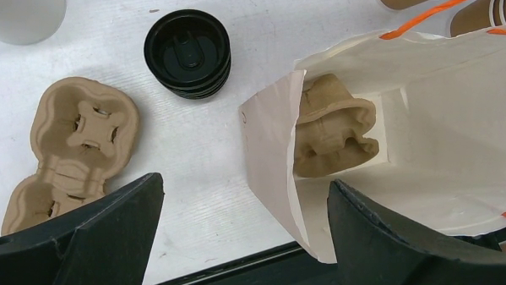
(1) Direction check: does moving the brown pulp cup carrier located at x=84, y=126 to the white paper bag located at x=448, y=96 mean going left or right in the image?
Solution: Right.
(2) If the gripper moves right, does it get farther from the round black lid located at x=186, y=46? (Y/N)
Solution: Y.
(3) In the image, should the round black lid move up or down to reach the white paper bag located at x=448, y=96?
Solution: Down.
